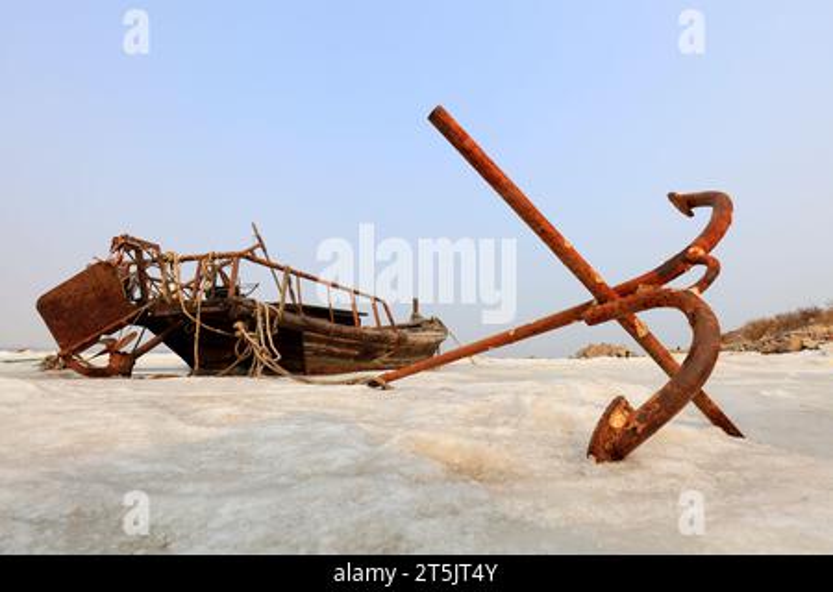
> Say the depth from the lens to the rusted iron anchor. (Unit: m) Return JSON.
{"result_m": 1.88}
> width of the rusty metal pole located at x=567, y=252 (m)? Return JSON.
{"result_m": 0.05}
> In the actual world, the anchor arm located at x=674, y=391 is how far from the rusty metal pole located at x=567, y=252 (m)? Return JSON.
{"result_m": 0.57}
